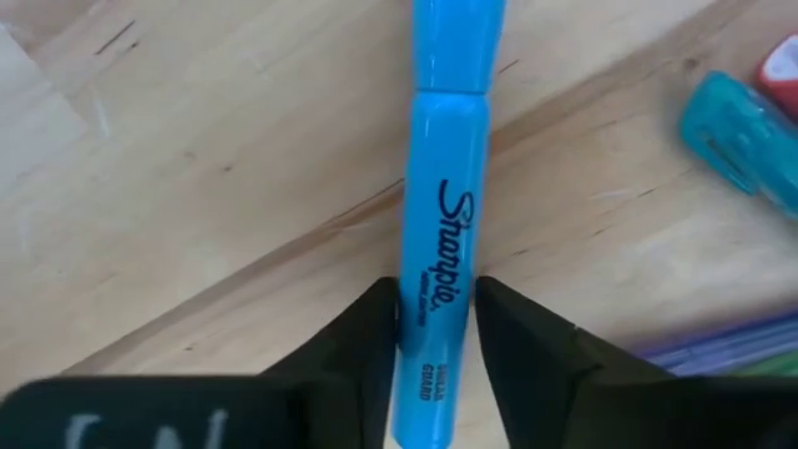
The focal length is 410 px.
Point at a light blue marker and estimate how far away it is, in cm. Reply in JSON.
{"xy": [443, 237], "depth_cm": 8.5}
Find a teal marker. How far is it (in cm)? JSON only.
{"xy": [738, 129], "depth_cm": 8.7}
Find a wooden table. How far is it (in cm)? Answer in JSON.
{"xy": [188, 187], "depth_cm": 9.5}
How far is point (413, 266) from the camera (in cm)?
8.7
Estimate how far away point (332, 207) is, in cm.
9.8
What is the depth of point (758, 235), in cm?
10.5
